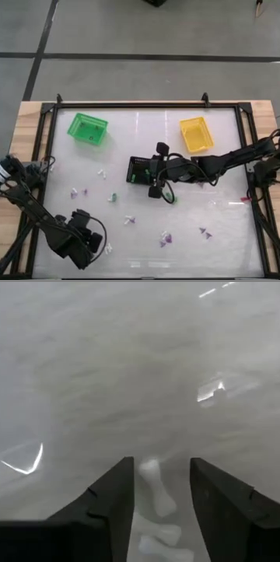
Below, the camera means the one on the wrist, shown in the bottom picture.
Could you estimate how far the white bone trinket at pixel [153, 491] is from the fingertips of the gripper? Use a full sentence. Measured at the fingertips, my distance to the white bone trinket at pixel [153, 491] is 12 mm.
